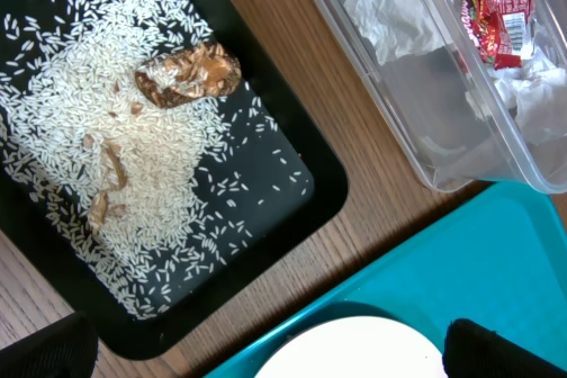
The displacement from the fingertips to the black tray at (x=140, y=339) in the end-effector frame is 3.4 inches to the left, 4.5 inches down and 4.2 inches forward.
Laterally, the teal tray at (x=487, y=269) lies away from the gripper tips by 7.4 inches to the right.
The teal tray at (x=487, y=269) appears at a camera distance of 12.5 inches.
